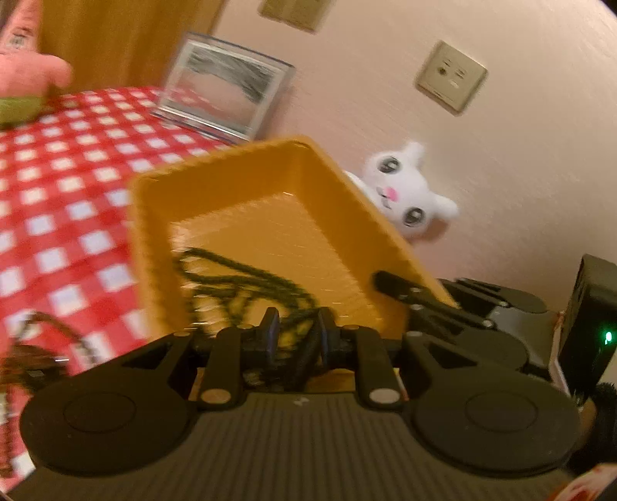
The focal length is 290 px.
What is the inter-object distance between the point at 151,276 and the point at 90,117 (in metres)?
0.415

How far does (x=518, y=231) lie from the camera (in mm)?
339

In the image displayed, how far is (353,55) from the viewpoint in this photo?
1.319 feet

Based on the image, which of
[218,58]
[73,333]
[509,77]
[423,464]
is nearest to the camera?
[423,464]

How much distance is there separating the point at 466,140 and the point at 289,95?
13.27 inches

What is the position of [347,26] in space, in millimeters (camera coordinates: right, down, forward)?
(80, -387, 385)

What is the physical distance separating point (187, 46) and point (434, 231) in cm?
54.0

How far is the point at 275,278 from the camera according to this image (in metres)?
0.270

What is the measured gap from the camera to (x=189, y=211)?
0.993 feet

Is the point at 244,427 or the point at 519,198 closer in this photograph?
the point at 244,427

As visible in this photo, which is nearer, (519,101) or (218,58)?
(519,101)

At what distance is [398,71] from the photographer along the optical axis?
36.9cm

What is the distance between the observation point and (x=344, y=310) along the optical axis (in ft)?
0.865

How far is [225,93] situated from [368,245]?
0.384m

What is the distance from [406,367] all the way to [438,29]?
0.465 meters

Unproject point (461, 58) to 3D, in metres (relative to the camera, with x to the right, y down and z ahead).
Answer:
(0.232, -0.276, 0.300)

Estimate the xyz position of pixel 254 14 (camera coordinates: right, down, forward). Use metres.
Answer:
(-0.103, -0.517, 0.471)

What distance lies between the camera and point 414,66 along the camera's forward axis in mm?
351

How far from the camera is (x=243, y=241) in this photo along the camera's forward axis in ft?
0.992

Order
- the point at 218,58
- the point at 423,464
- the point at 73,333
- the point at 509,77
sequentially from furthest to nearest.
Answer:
the point at 218,58, the point at 509,77, the point at 73,333, the point at 423,464

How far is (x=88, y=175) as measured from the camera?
0.962 feet

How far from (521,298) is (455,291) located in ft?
0.197

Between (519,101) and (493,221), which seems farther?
(493,221)
